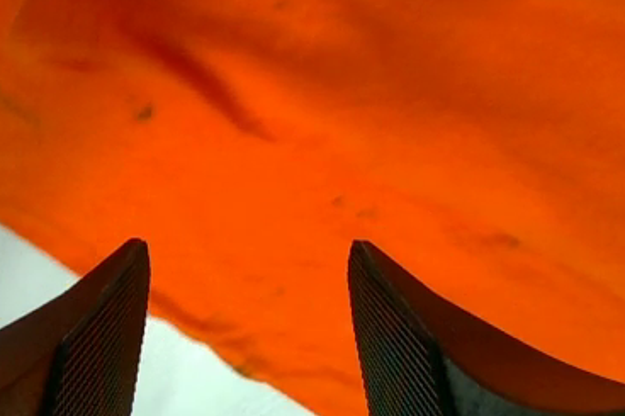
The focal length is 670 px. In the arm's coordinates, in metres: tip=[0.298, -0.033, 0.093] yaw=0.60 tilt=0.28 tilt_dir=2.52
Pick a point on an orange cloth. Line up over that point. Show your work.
Orange cloth: at (250, 21)
Where the gripper would land: (270, 104)
Error right in the image ≈ -0.006 m
Error up in the image ≈ 0.026 m
Image right, in the arm's axes = (cos(yaw), sin(yaw)) = (cos(0.60), sin(0.60)) = (0.825, 0.565)
Image up, in the arm's axes = (-sin(yaw), cos(yaw)) = (-0.565, 0.825)
Move = error right × image right + error up × image up = -0.006 × (0.825, 0.565) + 0.026 × (-0.565, 0.825) = (-0.020, 0.018) m
New position = tip + move = (0.298, -0.033) + (-0.020, 0.018) = (0.278, -0.015) m
Length of the move = √((-0.020)² + 0.018²) = 0.027 m
Lined up before the move (within 0.02 m)? 0.027 ≥ 0.02, so no
